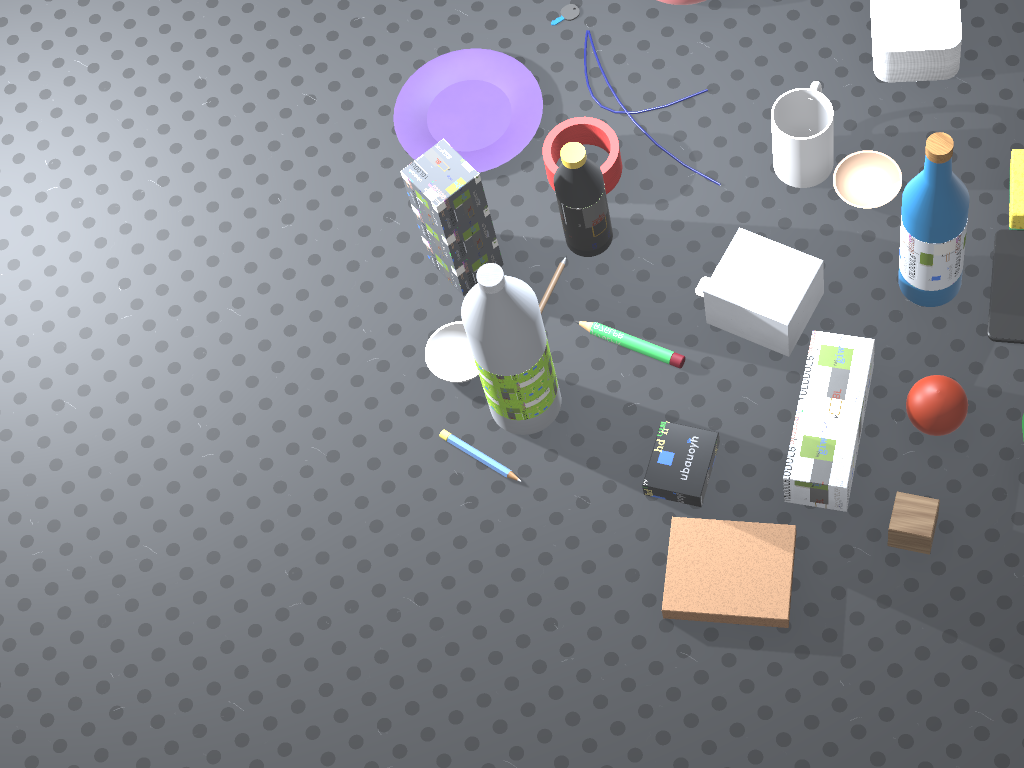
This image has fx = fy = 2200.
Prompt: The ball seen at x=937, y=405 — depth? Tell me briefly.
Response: Approximately 2.5 meters.

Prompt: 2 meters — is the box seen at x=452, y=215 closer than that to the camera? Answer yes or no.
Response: no

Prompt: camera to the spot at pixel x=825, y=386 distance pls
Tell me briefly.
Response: Maybe 2.6 meters.

